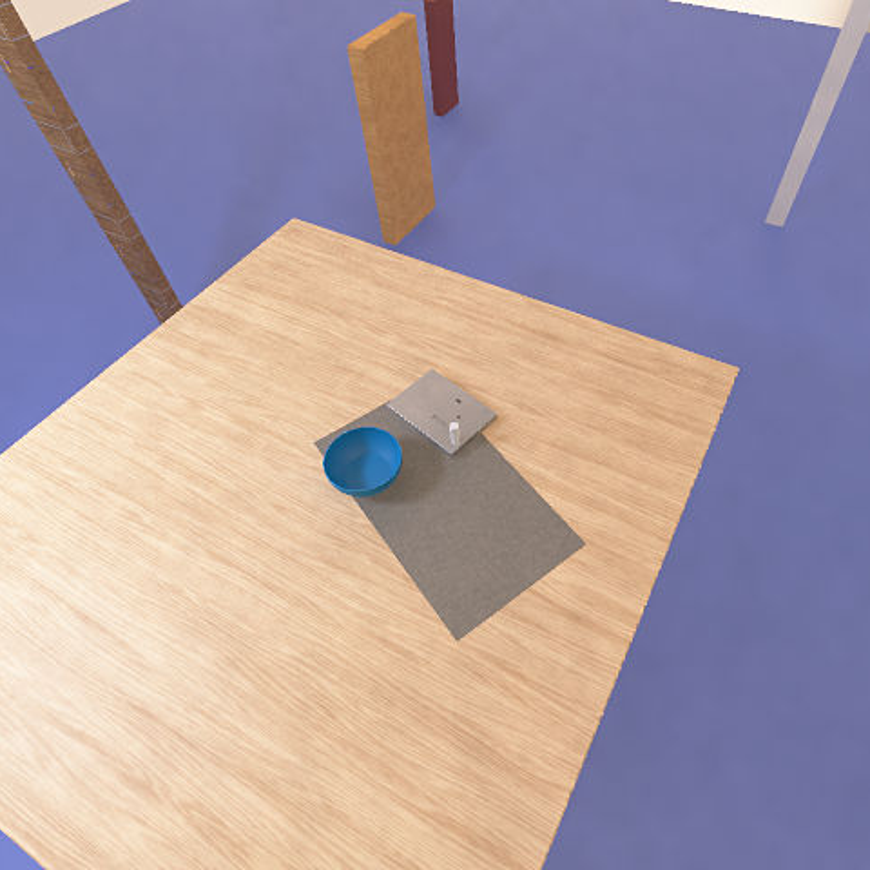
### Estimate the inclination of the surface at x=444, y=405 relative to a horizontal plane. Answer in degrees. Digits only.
0

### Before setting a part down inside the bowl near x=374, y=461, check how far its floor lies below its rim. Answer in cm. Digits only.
4.5

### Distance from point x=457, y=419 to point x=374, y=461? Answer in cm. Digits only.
15.8

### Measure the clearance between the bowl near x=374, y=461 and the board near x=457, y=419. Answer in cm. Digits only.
5.6

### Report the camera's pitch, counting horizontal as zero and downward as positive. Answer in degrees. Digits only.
53

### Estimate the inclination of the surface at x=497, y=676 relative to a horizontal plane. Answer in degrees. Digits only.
0

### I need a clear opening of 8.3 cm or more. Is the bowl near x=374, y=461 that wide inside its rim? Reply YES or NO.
YES.

